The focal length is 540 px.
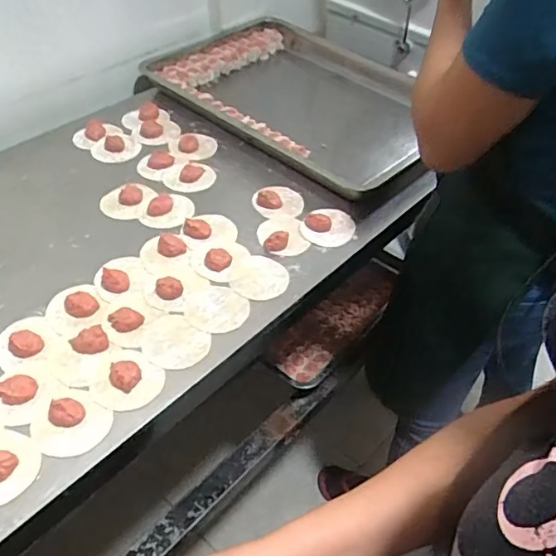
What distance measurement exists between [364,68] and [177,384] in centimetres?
82.5

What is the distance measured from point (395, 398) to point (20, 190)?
0.758 metres

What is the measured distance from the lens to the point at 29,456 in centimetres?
58.0

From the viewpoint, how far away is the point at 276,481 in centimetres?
132.2

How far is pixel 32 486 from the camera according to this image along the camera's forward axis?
0.558 metres

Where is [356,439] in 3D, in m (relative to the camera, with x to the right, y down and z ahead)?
(0.206, 0.422, 1.396)

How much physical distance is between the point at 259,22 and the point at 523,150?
2.898ft

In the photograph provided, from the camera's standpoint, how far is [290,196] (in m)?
0.886

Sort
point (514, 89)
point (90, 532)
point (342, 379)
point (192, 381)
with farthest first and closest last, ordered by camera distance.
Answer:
point (90, 532), point (342, 379), point (192, 381), point (514, 89)

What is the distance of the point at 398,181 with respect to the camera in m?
0.876

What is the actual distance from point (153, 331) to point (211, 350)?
0.258ft

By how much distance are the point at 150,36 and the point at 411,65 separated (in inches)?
26.18

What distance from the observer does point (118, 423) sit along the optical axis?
0.607m

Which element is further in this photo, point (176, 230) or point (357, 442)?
point (357, 442)

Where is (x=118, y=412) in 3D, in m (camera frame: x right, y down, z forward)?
(-0.178, 0.151, 0.616)

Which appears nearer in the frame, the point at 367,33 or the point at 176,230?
the point at 176,230

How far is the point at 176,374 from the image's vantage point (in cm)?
65.4

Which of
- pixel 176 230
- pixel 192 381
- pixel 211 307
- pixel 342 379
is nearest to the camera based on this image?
pixel 192 381

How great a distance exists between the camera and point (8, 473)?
56.1 cm

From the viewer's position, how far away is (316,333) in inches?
43.68

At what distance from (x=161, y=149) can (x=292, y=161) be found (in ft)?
0.814

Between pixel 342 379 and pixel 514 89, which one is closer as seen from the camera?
pixel 514 89

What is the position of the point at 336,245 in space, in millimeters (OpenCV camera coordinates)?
(89, -49, 814)
